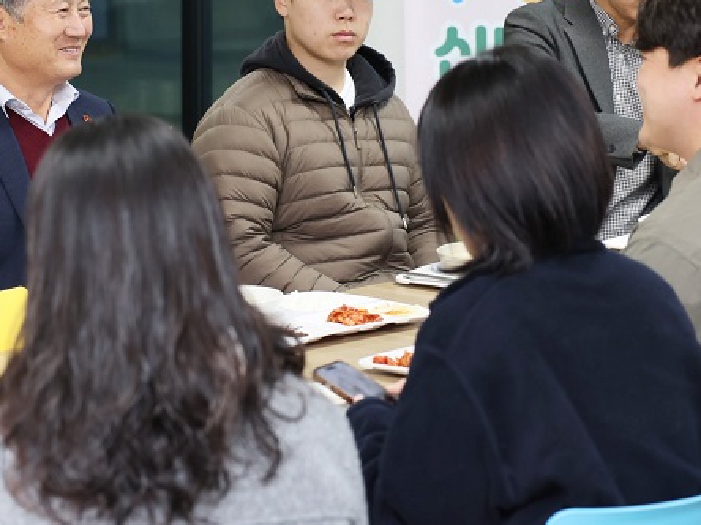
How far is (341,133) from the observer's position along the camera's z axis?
3.60m

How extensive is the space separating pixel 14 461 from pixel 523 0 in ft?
11.9

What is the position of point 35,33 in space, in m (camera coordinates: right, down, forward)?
(-0.60, -0.44, 3.39)

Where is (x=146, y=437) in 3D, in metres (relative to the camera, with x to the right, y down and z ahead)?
(-0.17, 0.15, 1.50)

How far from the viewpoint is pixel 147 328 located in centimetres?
149

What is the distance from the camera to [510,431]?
1795 mm

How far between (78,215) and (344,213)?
2.10 meters

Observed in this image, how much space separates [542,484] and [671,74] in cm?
74

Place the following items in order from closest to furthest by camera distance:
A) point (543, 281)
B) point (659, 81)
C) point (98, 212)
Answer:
point (98, 212) → point (543, 281) → point (659, 81)

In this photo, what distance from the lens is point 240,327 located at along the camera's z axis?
1542 mm

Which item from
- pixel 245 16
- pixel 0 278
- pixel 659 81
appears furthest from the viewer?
pixel 245 16

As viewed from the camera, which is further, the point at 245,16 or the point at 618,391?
the point at 245,16

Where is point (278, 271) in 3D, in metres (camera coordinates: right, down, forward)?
(-0.14, 0.02, 3.42)

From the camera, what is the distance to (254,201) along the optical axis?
3.47 m

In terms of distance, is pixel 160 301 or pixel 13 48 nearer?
pixel 160 301

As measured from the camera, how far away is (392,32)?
5.00m

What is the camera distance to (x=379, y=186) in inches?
144

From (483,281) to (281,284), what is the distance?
5.27 feet

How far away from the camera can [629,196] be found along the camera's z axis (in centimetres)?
371

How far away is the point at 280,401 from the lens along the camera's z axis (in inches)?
62.9

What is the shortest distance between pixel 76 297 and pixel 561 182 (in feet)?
1.90

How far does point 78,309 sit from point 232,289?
0.14 meters

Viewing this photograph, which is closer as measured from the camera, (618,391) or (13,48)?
(618,391)
